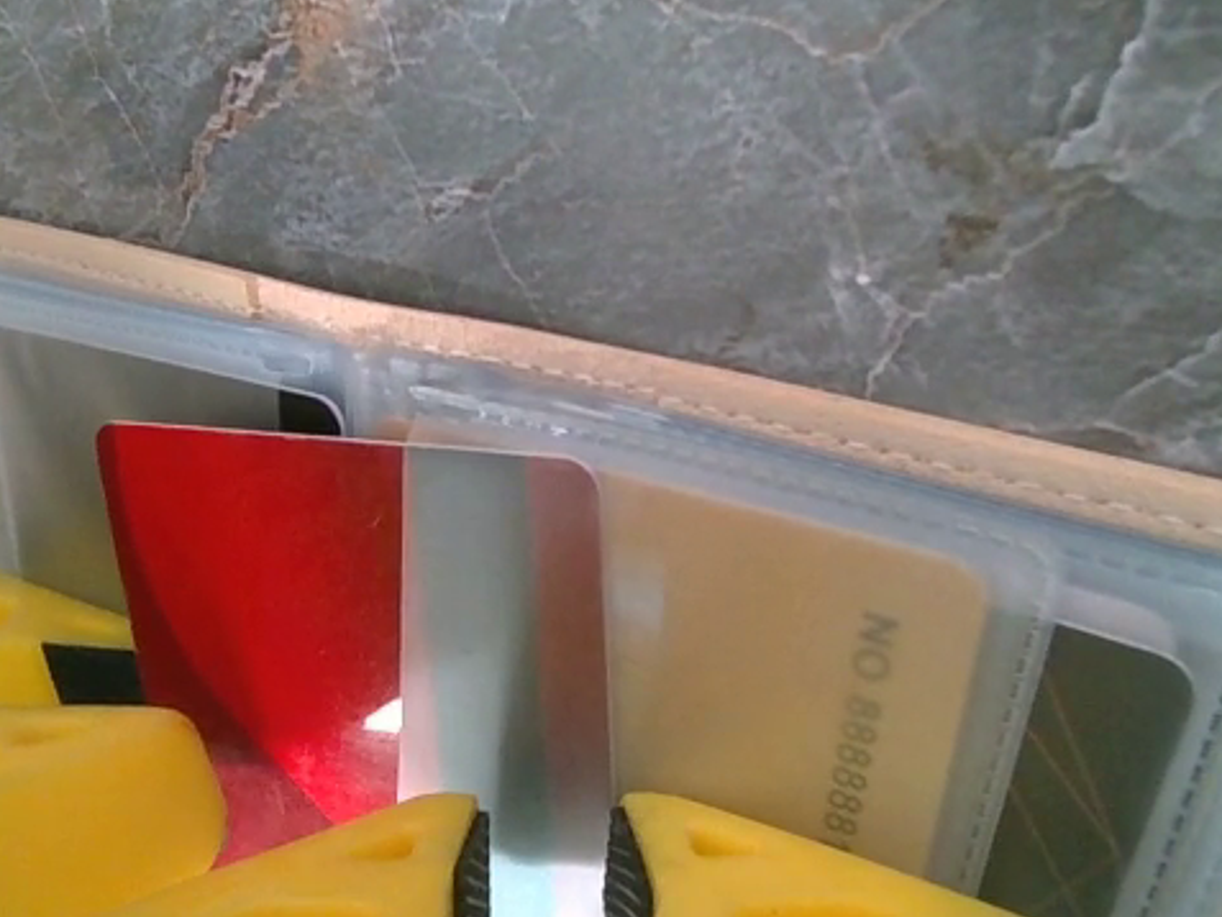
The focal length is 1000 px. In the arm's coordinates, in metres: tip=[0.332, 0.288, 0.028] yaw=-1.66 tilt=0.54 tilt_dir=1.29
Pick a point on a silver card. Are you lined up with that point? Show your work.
Silver card: pixel (500, 646)
Spot straight below the gripper: (572, 813)
Offset right in the picture: about -0.007 m
Offset up in the picture: about 0.016 m
Picture right, in the arm's axes = (cos(yaw), sin(yaw)) = (cos(-1.66), sin(-1.66)) = (-0.089, -0.996)
Picture up, in the arm's axes = (-sin(yaw), cos(yaw)) = (0.996, -0.089)
Move = offset right * picture right + offset up * picture up = -0.007 * (-0.089, -0.996) + 0.016 * (0.996, -0.089) = (0.017, 0.006) m
Goal = tip + move = (0.332, 0.288) + (0.017, 0.006) = (0.349, 0.294) m
Length of the move = sqrt(0.017^2 + 0.006^2) = 0.018 m
Lined up (within 0.02 m)? 0.018 < 0.02, so yes
